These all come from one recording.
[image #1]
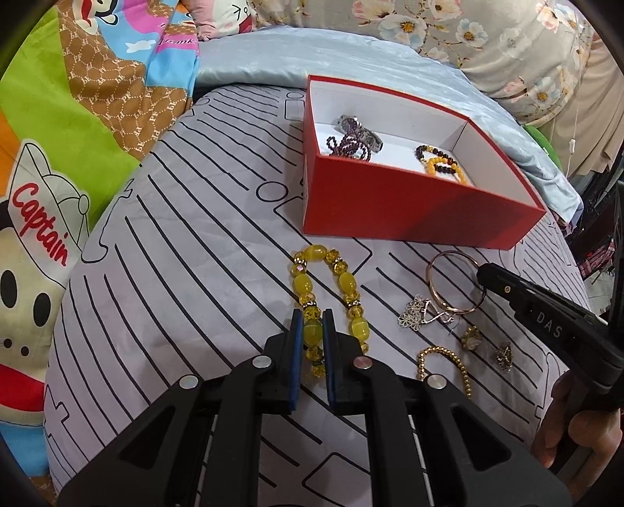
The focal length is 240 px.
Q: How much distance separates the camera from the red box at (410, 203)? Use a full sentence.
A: From the lens, the red box at (410, 203) is about 14.3cm away.
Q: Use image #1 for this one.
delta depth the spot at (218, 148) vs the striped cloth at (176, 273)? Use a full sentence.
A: The depth gap between the striped cloth at (176, 273) and the farther spot at (218, 148) is 7.4cm.
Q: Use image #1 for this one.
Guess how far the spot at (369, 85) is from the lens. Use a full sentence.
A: The image puts the spot at (369, 85) at a depth of 22.6cm.
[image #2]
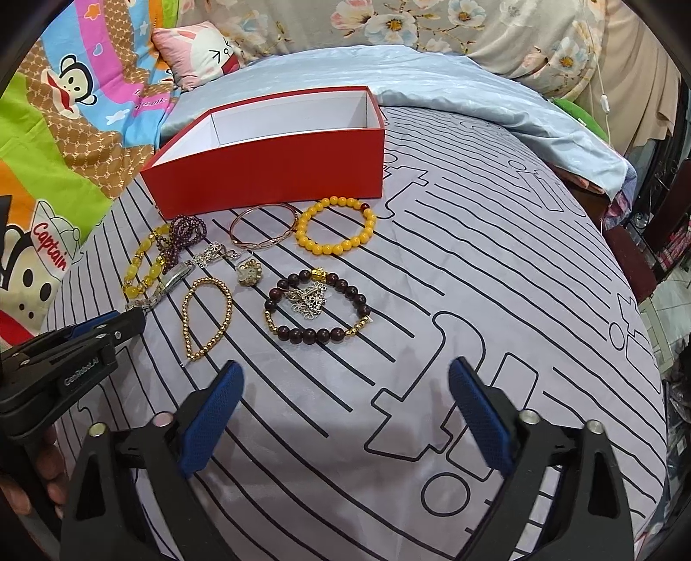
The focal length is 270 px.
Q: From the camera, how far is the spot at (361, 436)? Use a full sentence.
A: The distance from the camera to the spot at (361, 436) is 12.0cm.
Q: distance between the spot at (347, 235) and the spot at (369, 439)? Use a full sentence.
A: The real-world distance between the spot at (347, 235) and the spot at (369, 439) is approximately 14.4cm.
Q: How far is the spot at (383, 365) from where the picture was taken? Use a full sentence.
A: The distance from the camera to the spot at (383, 365) is 14.3cm.
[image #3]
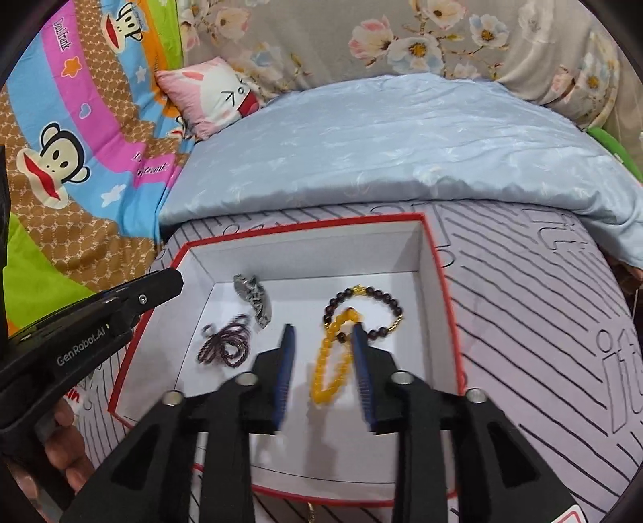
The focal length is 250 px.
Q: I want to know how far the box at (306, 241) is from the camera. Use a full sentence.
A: In this image, the depth of the box at (306, 241) is roughly 21.1cm.
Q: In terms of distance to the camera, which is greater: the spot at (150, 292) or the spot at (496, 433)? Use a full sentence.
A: For the spot at (150, 292) versus the spot at (496, 433), the deeper object is the spot at (150, 292).
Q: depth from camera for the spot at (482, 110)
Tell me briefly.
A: The spot at (482, 110) sits 46.0cm from the camera.
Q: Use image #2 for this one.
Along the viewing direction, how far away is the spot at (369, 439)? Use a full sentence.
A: The distance from the camera to the spot at (369, 439) is 11.8cm.
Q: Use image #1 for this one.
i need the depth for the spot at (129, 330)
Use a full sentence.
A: The estimated depth of the spot at (129, 330) from the camera is 11.1cm.
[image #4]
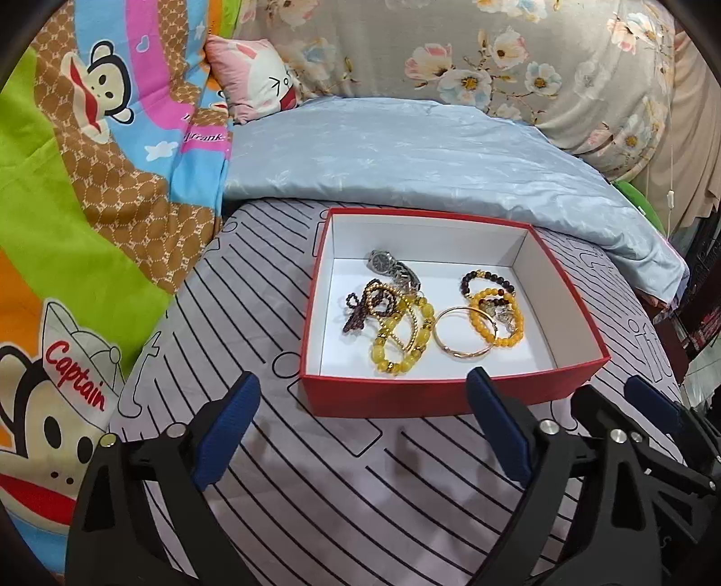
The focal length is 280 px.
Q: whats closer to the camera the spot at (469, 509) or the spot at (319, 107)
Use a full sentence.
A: From the camera's viewpoint, the closer of the spot at (469, 509) and the spot at (319, 107) is the spot at (469, 509).
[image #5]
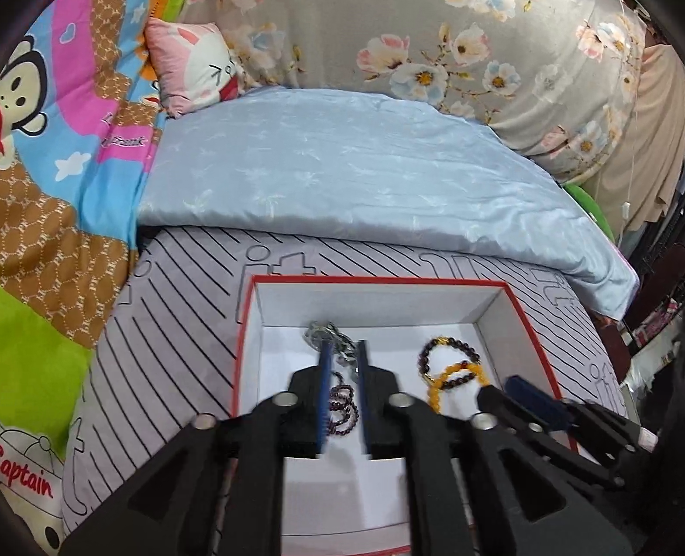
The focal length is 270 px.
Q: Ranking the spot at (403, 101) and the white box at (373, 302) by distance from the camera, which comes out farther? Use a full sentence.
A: Depth comparison of the spot at (403, 101) and the white box at (373, 302): the farther is the spot at (403, 101).
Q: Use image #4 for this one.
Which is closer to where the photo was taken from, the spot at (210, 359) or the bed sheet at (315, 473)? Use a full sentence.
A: Checking the spot at (210, 359) against the bed sheet at (315, 473), the one with less depth is the bed sheet at (315, 473).
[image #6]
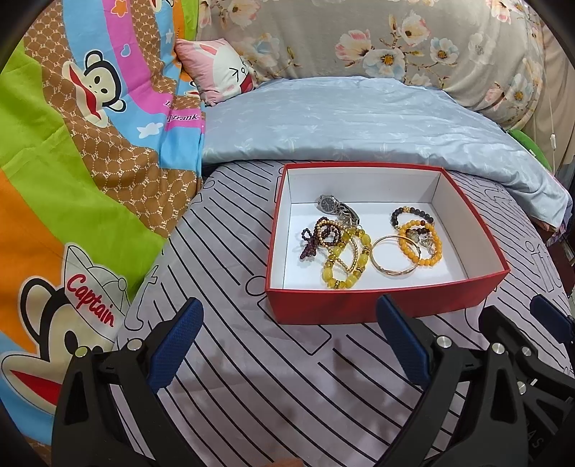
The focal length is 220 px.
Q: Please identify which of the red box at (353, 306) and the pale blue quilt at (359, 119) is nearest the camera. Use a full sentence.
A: Of the red box at (353, 306) and the pale blue quilt at (359, 119), the camera is closer to the red box.
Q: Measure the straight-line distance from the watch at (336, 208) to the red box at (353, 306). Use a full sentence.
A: Between the watch at (336, 208) and the red box at (353, 306), the distance is 15.7cm.
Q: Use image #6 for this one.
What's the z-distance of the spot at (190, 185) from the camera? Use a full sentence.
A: By my estimate, the spot at (190, 185) is 39.1cm from the camera.
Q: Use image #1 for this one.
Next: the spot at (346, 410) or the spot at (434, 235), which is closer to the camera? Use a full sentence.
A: In the depth comparison of the spot at (346, 410) and the spot at (434, 235), the closer one is the spot at (346, 410).
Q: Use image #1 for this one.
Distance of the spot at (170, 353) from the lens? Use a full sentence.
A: The distance between the lens and the spot at (170, 353) is 11.2cm.
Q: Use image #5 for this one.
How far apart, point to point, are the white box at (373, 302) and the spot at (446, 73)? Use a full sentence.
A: Measured point to point, the white box at (373, 302) and the spot at (446, 73) are 101.4cm apart.
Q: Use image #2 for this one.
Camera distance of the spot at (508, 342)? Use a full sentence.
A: From where the picture was taken, the spot at (508, 342) is about 14.4cm away.
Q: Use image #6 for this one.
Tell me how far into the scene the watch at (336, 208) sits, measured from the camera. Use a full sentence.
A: From where the picture was taken, the watch at (336, 208) is about 28.7cm away.
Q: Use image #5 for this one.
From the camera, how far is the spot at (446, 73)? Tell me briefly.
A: The depth of the spot at (446, 73) is 73.9cm.
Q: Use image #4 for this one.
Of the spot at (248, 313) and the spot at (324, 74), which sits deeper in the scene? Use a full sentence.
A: Seen from the camera, of the spot at (248, 313) and the spot at (324, 74) the further one is the spot at (324, 74).
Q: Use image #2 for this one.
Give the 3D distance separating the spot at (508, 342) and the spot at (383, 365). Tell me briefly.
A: The spot at (508, 342) and the spot at (383, 365) are 8.2cm apart.
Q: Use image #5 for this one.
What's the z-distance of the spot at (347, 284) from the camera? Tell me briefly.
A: The spot at (347, 284) is at a depth of 20.2cm.
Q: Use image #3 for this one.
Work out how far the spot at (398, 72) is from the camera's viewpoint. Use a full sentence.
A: Looking through the camera, the spot at (398, 72) is about 71.7cm away.
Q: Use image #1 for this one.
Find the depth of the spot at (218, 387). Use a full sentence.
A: The camera sees the spot at (218, 387) at a depth of 6.8cm.
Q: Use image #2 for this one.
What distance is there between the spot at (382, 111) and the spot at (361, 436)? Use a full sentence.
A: distance from the spot at (382, 111) to the spot at (361, 436) is roughly 45.7cm
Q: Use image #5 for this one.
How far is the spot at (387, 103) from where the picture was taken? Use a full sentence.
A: The estimated depth of the spot at (387, 103) from the camera is 78.9cm.
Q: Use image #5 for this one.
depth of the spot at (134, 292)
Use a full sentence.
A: Seen from the camera, the spot at (134, 292) lies at a depth of 22.2cm.
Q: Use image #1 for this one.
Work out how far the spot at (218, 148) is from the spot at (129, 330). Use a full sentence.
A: The estimated distance from the spot at (129, 330) to the spot at (218, 148) is 18.5cm.
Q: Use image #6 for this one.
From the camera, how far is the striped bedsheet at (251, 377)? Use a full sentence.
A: From where the picture was taken, the striped bedsheet at (251, 377) is about 16.2cm away.
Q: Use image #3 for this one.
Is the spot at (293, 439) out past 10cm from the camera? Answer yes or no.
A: yes
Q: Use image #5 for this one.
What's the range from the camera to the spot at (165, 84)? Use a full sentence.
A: The estimated depth of the spot at (165, 84) from the camera is 46.4cm.
